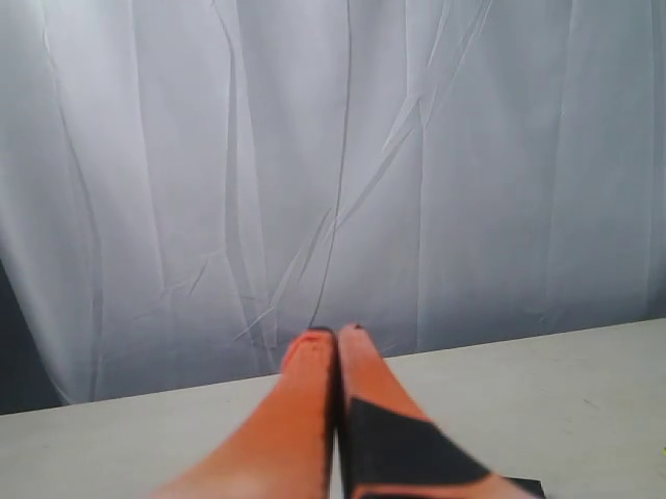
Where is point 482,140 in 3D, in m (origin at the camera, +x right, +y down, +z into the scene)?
(0.236, -0.135, 0.808)

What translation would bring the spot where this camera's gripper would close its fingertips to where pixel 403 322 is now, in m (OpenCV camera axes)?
(0.119, 0.132, 0.749)

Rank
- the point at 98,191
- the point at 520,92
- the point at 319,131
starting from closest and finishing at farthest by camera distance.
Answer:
the point at 98,191 < the point at 319,131 < the point at 520,92

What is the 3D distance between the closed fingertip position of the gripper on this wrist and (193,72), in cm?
61.4

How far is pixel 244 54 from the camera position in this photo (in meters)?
0.669

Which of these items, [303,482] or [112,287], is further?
[112,287]

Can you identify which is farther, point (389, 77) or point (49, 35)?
point (389, 77)

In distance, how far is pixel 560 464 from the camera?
1.830ft

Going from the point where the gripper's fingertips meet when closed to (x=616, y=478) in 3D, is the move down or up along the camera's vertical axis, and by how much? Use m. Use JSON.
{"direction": "down", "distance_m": 0.230}

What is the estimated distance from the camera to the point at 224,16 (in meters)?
0.646

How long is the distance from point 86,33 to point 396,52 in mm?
399

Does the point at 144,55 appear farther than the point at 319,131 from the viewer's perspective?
No

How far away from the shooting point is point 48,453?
0.571 m

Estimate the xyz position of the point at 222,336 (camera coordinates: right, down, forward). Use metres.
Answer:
(-0.168, 0.168, 0.781)

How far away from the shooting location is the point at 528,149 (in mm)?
832

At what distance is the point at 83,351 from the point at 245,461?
74.6 cm

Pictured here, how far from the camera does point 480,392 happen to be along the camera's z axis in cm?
69.5

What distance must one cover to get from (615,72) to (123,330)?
845mm

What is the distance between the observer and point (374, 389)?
0.286 ft

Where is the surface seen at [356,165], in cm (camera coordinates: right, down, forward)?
(3.6, -9.1, 76.9)

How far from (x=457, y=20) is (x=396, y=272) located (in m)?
0.391

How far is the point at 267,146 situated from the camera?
0.721 m

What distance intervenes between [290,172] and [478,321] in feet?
1.432

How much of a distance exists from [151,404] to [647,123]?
88.8cm

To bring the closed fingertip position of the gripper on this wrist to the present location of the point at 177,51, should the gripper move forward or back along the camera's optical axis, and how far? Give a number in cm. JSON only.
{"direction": "forward", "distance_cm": 52.7}

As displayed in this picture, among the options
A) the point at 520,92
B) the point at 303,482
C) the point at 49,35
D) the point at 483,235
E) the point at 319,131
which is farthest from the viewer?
the point at 483,235

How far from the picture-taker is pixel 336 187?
2.530 feet
